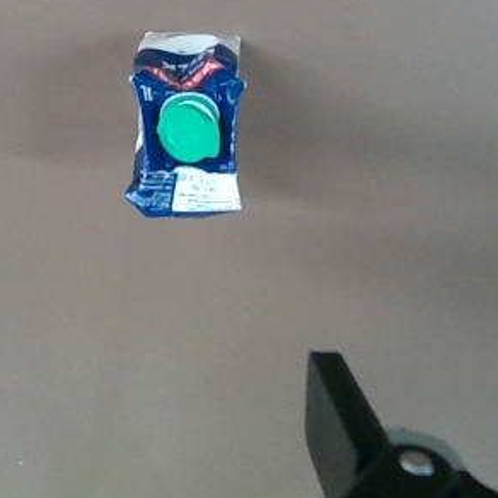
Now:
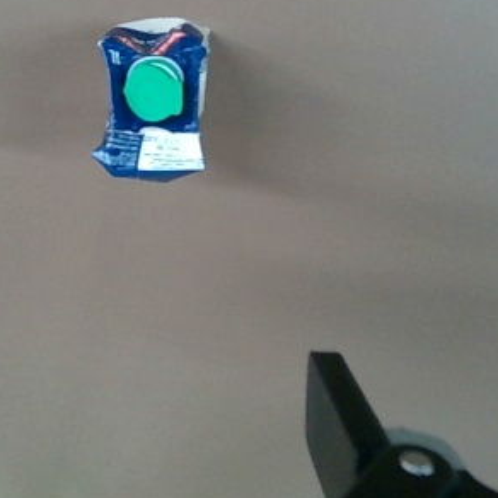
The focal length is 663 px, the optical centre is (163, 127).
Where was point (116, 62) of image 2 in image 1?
[149, 98]
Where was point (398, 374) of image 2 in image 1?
[433, 383]
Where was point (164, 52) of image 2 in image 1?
[198, 84]
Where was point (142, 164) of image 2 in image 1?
[176, 205]
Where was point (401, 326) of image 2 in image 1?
[437, 337]
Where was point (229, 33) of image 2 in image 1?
[260, 41]
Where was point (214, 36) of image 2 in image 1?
[245, 45]
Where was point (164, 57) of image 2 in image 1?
[199, 92]
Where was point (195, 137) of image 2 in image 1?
[232, 177]
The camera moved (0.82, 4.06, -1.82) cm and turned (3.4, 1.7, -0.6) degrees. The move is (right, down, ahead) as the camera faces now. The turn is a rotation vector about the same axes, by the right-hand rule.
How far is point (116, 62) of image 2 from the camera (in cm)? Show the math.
Same point in image 1: (149, 98)
Lens distortion: small
Corrected for the turn = (149, 98) rotated by (-3.4, -1.7, 0.6) degrees = (129, 137)
Shift in y = 137 − 62 = 75 px
Pixels from centre = 137 − 127 = 10 px
Depth = (focal length × move down − pixels from centre × move ahead) / shift = (663 × 4.06 − 10 × (-1.82)) / 75 = (2691.78 − (-18.2)) / 75 = 2709.98 / 75 = 36.1 cm
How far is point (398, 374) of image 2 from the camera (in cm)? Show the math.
Same point in image 1: (433, 383)
Lens distortion: small
Corrected for the turn = (433, 383) rotated by (-3.4, -1.7, 0.6) degrees = (414, 429)
Shift in y = 429 − 374 = 55 px
Pixels from centre = 429 − 127 = 302 px
Depth = (focal length × move down − pixels from centre × move ahead) / shift = (663 × 4.06 − 302 × (-1.82)) / 55 = (2691.78 − (-549.64)) / 55 = 3241.42 / 55 = 58.9 cm
